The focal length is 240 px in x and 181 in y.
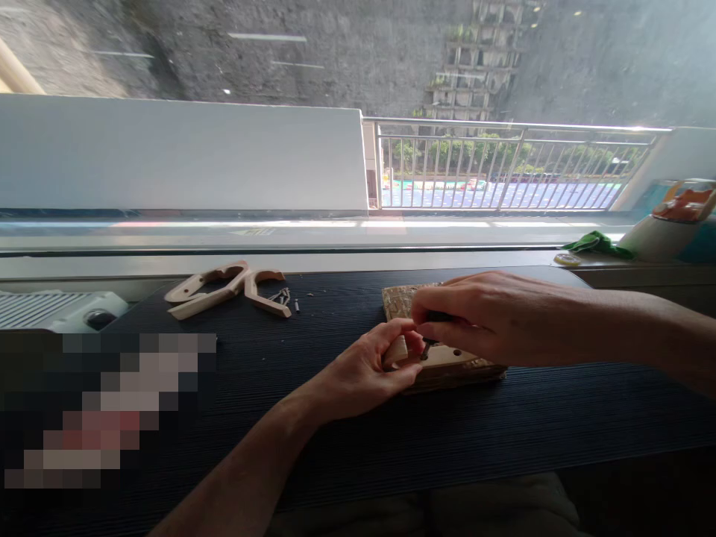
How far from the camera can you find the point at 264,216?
586 millimetres

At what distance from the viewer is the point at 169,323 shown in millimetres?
385

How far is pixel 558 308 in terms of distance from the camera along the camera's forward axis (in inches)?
3.92

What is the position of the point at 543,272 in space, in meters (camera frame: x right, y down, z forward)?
(0.385, 0.011, 0.427)

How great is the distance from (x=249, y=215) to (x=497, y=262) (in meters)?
0.57

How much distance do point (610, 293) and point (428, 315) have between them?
107mm

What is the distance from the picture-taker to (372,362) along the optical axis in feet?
0.67

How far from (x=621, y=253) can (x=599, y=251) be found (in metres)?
0.04

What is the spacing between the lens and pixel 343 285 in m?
0.46

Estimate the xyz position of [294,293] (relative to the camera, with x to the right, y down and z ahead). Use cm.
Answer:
(-10.4, 5.9, 44.5)

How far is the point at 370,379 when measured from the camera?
195mm

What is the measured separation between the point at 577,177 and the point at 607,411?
12.505 feet

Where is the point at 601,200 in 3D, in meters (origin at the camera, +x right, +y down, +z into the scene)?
(3.300, -1.259, 2.641)

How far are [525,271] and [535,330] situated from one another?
0.44 m

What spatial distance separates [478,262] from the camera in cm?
51.1

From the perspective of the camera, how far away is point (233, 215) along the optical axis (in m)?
0.59

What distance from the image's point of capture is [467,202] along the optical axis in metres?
2.79
